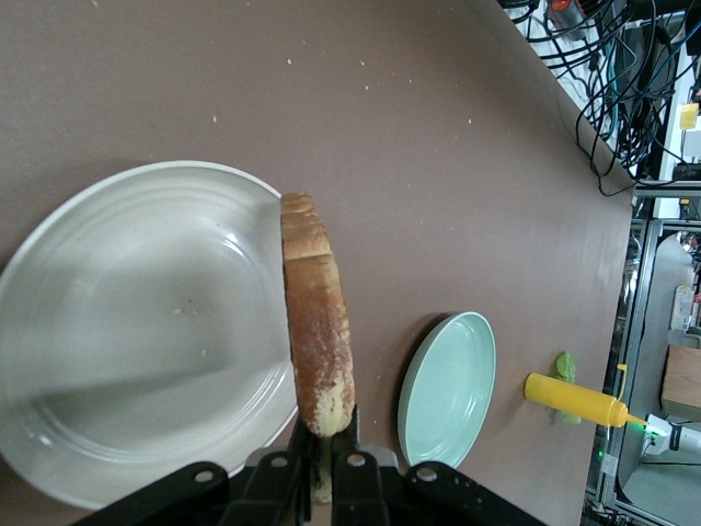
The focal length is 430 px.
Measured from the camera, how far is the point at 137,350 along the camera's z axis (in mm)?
237

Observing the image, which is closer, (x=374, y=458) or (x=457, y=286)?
(x=374, y=458)

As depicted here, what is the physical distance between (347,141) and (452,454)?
40.3cm

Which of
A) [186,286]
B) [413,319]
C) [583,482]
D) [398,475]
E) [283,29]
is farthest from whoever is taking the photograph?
[583,482]

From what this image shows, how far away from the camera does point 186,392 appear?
10.31 inches

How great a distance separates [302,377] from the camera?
0.127 meters

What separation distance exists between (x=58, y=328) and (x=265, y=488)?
16.3 centimetres

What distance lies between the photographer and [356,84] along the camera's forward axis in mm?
349

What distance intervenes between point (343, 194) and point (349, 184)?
0.037 ft

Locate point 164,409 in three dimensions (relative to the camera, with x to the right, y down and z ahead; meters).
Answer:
(-0.113, 0.085, 0.253)

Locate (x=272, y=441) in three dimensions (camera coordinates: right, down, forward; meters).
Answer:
(-0.059, 0.124, 0.303)

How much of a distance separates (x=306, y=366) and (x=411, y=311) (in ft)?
1.100

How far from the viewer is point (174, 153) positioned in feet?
0.815

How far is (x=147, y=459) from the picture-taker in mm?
249

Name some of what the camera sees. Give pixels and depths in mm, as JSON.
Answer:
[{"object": "plate", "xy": [131, 328], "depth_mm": 234}, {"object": "slice", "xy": [319, 328], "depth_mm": 128}]

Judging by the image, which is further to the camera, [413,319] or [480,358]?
[480,358]

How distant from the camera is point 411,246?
437 mm

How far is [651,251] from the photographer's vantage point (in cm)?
172.5
